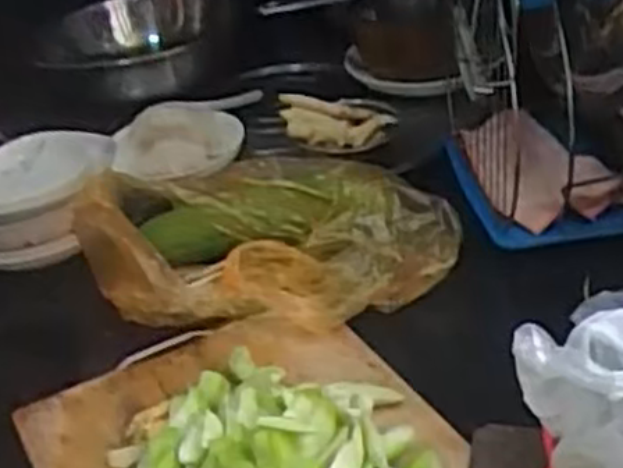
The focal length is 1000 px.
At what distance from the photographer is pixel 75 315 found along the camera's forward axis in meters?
1.099

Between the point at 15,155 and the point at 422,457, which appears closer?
the point at 422,457

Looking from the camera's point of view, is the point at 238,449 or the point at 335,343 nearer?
the point at 238,449

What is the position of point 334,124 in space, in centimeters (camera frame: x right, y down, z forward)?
(2.5, -11.9, 109.6)

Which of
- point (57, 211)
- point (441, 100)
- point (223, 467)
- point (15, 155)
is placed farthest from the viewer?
point (441, 100)

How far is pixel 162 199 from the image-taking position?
3.136 feet

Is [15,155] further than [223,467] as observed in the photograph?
Yes

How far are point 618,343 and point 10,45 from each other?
41.31 inches

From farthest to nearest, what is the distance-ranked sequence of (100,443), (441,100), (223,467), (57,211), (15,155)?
(441,100) → (15,155) → (57,211) → (100,443) → (223,467)

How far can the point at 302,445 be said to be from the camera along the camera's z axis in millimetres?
675

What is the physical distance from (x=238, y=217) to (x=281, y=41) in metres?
0.467

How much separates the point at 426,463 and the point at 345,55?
2.364 feet

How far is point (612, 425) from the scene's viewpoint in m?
0.548

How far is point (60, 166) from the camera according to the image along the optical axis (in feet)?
3.460

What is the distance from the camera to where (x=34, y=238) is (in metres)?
0.985

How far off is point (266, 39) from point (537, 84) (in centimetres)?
42.0

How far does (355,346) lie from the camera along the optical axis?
86.5 cm

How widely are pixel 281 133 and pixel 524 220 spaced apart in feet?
0.980

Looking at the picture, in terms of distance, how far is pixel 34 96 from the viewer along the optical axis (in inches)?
52.46

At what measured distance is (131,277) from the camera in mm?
905

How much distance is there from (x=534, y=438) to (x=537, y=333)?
258mm

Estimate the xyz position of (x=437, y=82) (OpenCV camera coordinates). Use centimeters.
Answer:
(15.4, -18.5, 122.7)

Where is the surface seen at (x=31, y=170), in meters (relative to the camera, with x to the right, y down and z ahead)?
(-0.285, -0.064, 1.039)
